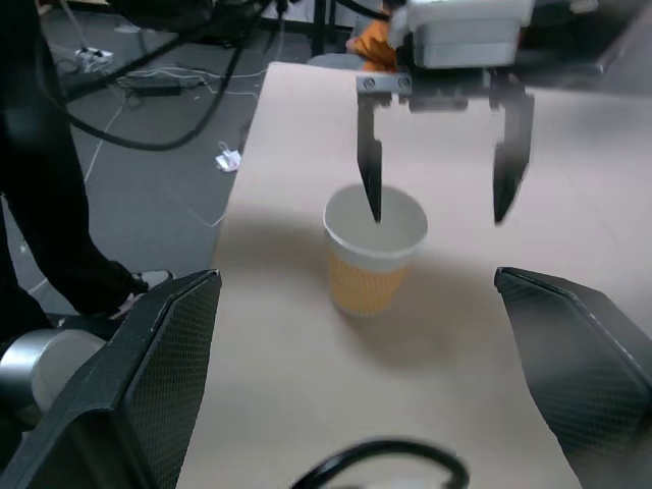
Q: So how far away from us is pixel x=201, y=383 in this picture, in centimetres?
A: 8.7
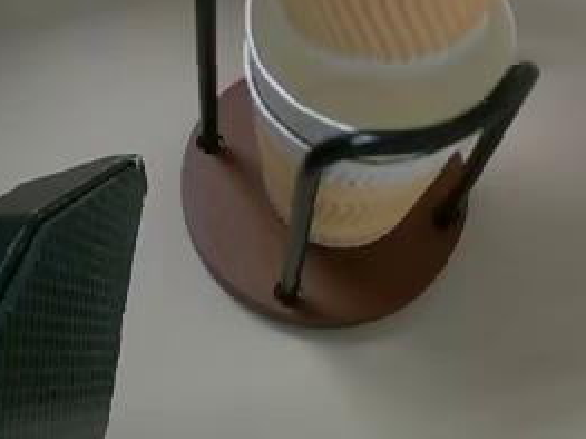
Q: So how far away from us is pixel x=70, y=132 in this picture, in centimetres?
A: 33.1
